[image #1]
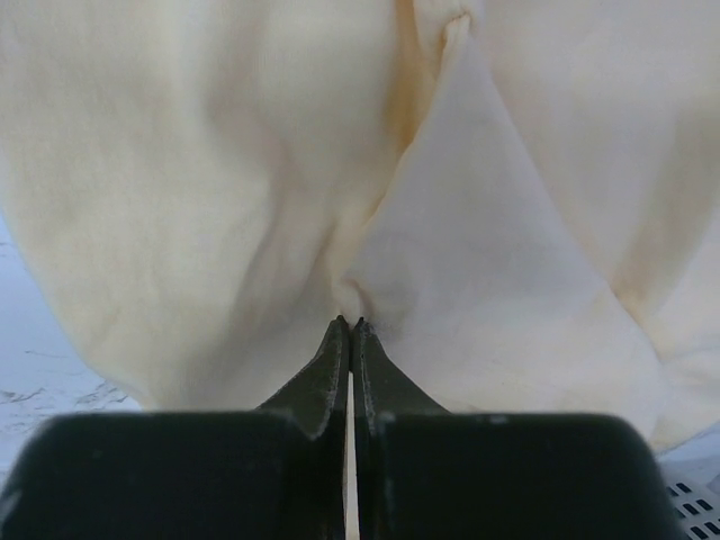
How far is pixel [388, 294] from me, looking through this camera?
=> 5.8 inches.
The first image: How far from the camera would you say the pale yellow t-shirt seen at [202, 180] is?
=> 4.4 inches.
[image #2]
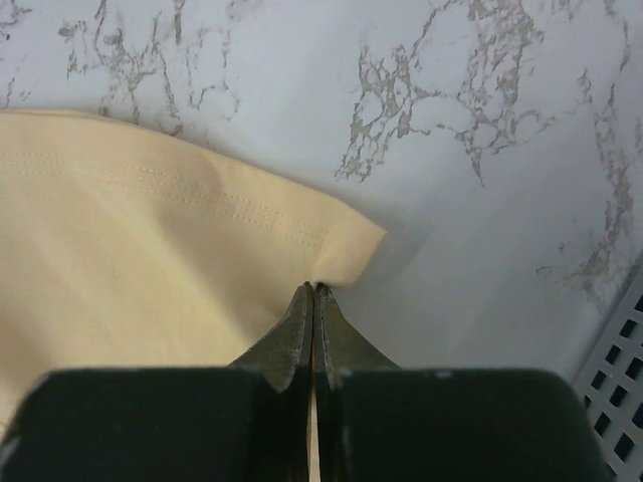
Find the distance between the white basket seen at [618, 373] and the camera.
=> 5.2 inches.
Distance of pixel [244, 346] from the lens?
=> 5.9 inches.
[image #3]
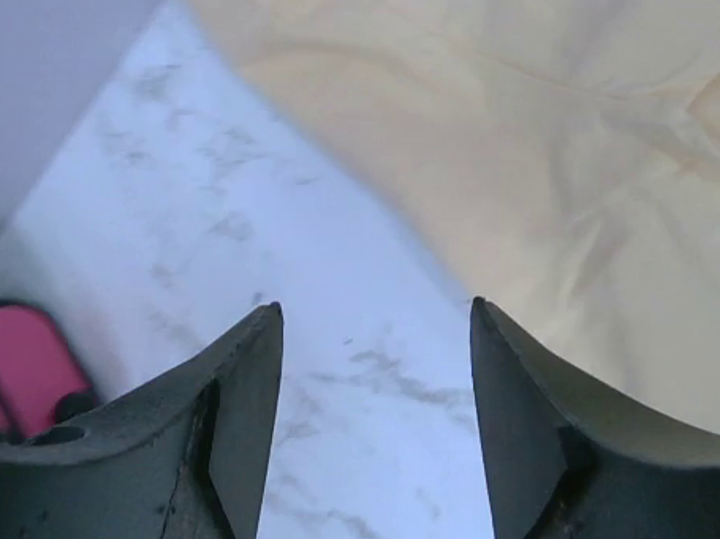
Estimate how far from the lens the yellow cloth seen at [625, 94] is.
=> 10.4 inches.
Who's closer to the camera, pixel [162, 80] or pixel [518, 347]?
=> Pixel [518, 347].
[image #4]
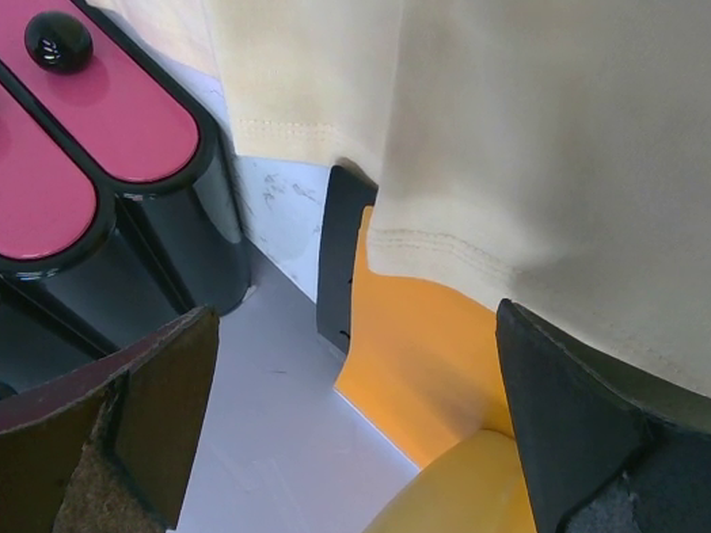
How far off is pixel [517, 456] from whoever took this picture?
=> 9.4 inches.
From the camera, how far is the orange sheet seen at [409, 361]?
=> 10.6 inches.
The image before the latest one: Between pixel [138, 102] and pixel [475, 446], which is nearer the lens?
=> Pixel [475, 446].
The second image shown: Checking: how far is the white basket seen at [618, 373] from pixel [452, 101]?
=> 4.4 inches.
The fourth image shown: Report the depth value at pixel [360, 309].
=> 10.2 inches.
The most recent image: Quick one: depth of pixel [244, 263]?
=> 15.5 inches.
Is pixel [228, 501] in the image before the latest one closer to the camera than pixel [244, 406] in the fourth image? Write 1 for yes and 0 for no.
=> 1
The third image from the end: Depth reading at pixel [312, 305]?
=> 4.8 inches.
